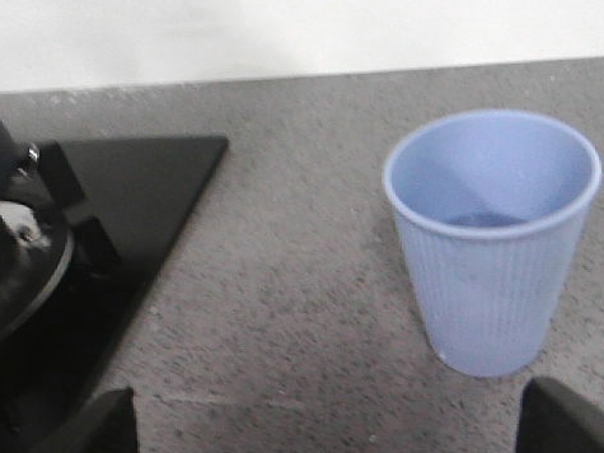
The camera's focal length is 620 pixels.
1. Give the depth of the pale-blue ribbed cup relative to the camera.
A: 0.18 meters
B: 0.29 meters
B
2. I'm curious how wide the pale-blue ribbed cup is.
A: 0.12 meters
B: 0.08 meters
B
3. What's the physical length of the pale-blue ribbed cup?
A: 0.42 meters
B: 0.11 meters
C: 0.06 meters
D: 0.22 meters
B
